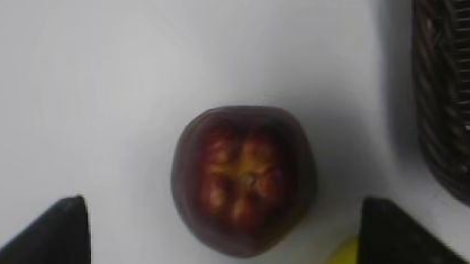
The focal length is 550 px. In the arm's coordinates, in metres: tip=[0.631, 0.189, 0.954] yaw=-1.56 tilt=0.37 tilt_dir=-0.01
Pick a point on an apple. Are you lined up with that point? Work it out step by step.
Apple: at (244, 180)
Spot straight below the gripper: (217, 174)
Error right in the image: about 0.012 m
Error up in the image: about -0.002 m
Image right, in the arm's axes = (cos(yaw), sin(yaw)) = (cos(-1.56), sin(-1.56)) = (0.011, -1.000)
Image up, in the arm's axes = (-sin(yaw), cos(yaw)) = (1.000, 0.011)
Move = error right * image right + error up * image up = 0.012 * (0.011, -1.000) + (-0.002) * (1.000, 0.011) = (-0.002, -0.012) m
Goal = tip + move = (0.631, 0.189) + (-0.002, -0.012) = (0.629, 0.177) m
Distance to move = sqrt((-0.002)^2 + (-0.012)^2) = 0.012 m
Lined up (within 0.02 m)? 0.012 < 0.02, so yes
